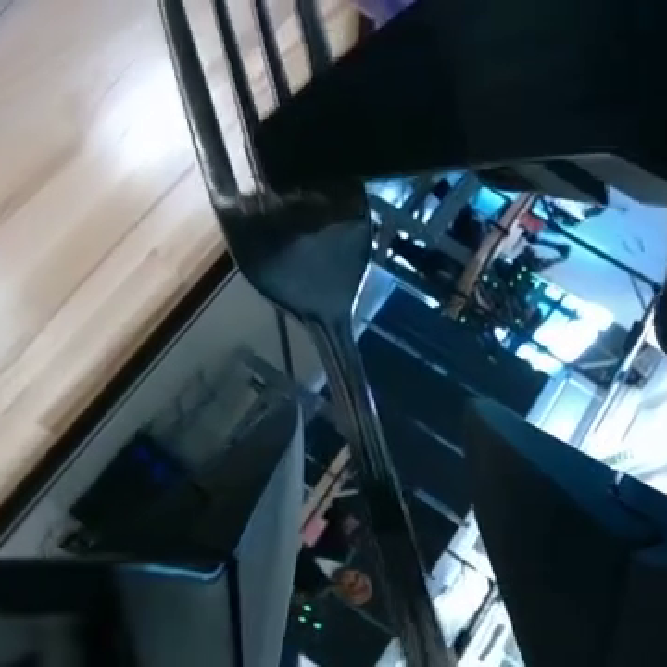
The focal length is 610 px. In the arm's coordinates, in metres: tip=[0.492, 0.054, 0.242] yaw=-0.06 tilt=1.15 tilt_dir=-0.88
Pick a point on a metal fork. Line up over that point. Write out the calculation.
Metal fork: pixel (295, 232)
Spot straight below the gripper: (343, 398)
Error right in the picture ≈ 0.019 m (as if seen from straight overhead; perspective puts the point's pixel left of the landing spot)
Error up in the picture ≈ 0.013 m
Picture right, in the arm's axes = (cos(yaw), sin(yaw)) = (cos(-0.06), sin(-0.06)) = (0.998, -0.060)
Picture up, in the arm's axes = (-sin(yaw), cos(yaw)) = (0.060, 0.998)
Move = error right × picture right + error up × picture up = 0.019 × (0.998, -0.060) + 0.013 × (0.060, 0.998) = (0.020, 0.012) m
New position = tip + move = (0.492, 0.054) + (0.020, 0.012) = (0.512, 0.066) m
Length of the move = √(0.020² + 0.012²) = 0.023 m
Lined up before moving (within 0.02 m)? 0.023 ≥ 0.02, so no
